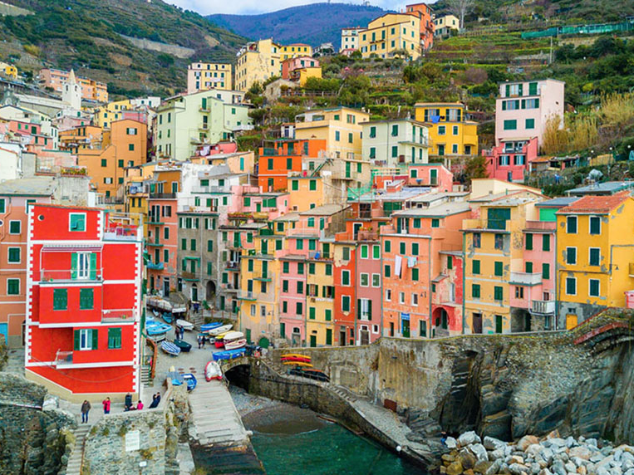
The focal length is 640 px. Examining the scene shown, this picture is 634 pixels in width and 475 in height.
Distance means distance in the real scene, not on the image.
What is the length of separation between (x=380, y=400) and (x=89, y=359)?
56.5ft

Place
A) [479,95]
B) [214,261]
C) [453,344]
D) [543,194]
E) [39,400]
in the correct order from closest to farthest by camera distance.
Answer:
[39,400], [453,344], [543,194], [214,261], [479,95]

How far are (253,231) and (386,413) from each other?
18354 millimetres

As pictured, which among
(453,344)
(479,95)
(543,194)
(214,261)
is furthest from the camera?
(479,95)

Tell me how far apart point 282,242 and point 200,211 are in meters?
10.6

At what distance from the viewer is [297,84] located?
7741cm

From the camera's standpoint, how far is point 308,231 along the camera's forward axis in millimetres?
46501

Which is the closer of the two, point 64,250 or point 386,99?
point 64,250

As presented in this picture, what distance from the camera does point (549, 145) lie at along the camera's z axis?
54835mm

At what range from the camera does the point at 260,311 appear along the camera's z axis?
4718 cm

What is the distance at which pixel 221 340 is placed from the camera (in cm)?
4494

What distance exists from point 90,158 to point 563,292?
50.7 m

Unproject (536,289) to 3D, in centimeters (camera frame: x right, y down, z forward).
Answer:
(1228, 291, 3527)

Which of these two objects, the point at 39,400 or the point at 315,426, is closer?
the point at 39,400

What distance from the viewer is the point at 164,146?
6987 cm

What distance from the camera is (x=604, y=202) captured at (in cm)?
3389

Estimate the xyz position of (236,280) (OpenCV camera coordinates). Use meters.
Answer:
(-6.28, 3.35, 50.24)

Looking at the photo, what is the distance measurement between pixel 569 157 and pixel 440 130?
13.7 m

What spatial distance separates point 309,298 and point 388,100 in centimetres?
3317

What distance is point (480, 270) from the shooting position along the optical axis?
123 feet

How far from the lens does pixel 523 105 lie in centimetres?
5678

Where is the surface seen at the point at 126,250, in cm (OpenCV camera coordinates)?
(-926, 63, 3153)

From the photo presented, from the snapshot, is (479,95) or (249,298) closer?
(249,298)
